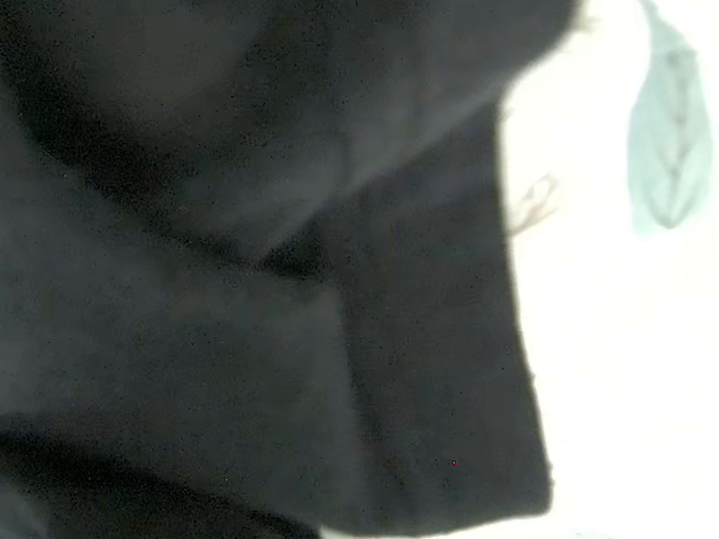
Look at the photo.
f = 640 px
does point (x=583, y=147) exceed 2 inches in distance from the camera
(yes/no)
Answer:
yes
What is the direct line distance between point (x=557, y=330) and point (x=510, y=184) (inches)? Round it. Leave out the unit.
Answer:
1
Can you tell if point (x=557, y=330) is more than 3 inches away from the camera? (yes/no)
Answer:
yes
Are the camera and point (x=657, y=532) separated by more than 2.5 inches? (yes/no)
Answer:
yes
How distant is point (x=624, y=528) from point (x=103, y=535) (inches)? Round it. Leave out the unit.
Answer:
4
